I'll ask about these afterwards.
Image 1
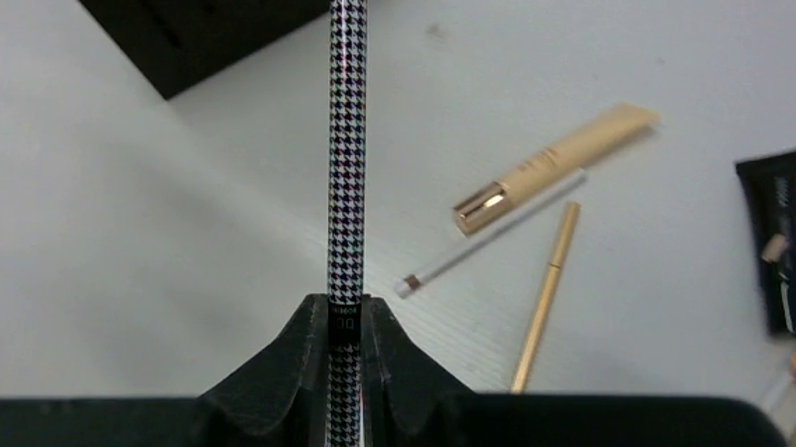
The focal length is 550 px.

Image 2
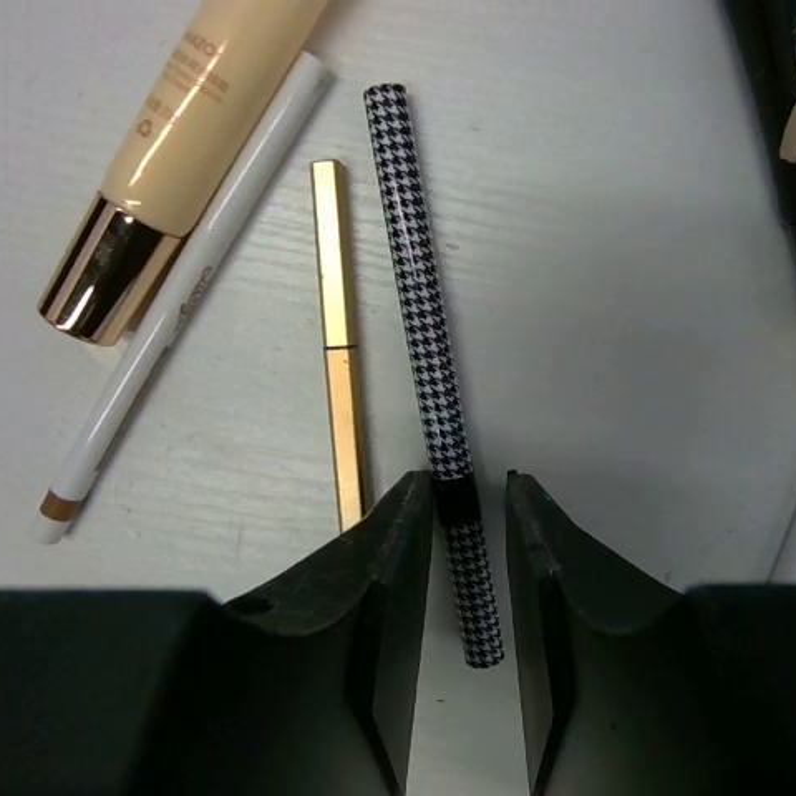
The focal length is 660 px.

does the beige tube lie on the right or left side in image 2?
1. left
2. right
1
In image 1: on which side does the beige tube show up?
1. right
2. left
1
